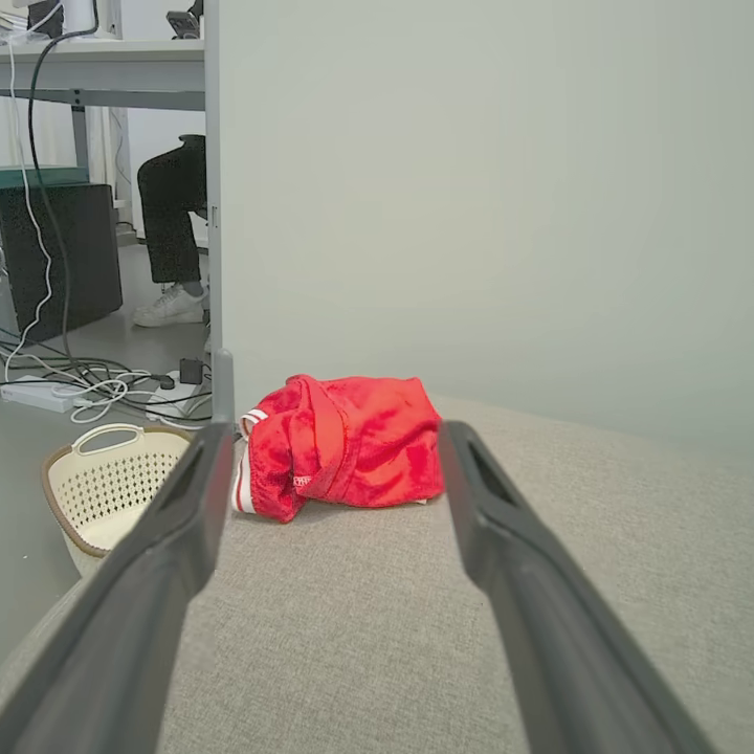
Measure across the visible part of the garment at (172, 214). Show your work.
Physical span ≈ 44.5 cm
Edge pixels: (171, 150), (175, 282)
Apparent span = √((175 - 171)² + (282 - 150)²) = 132 px
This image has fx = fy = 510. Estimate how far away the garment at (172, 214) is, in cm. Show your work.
Depth = focal length · physical span / apparent span = 510 · 44.5 / 132 = 171.9 cm
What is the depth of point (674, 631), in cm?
28.2
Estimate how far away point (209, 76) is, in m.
0.84
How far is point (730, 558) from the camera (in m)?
0.34
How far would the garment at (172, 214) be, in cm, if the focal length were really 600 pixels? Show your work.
Depth = focal length · physical span / apparent span = 600 · 44.5 / 132 = 202.3 cm
